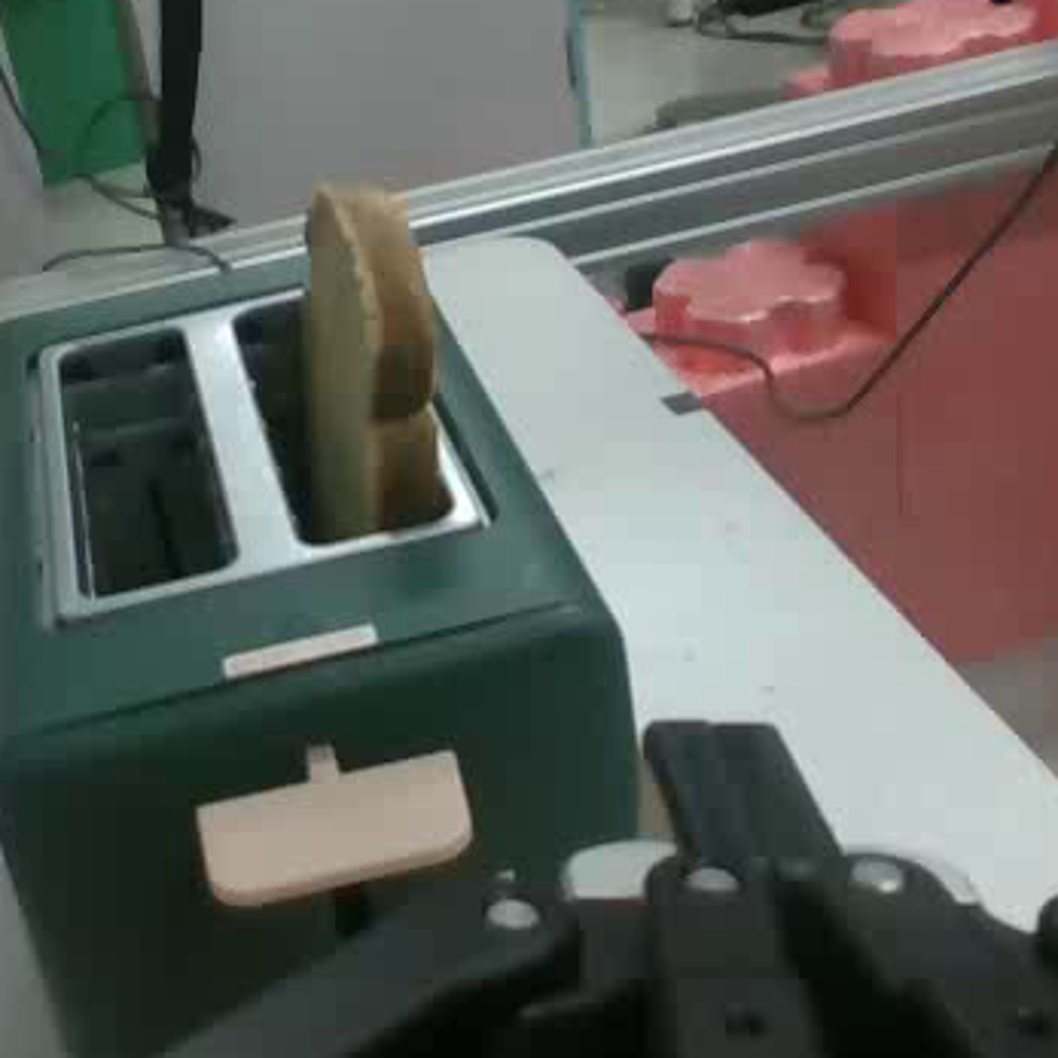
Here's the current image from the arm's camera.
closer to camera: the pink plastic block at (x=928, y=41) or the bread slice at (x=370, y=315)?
bread slice
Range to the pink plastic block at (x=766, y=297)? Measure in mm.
1266
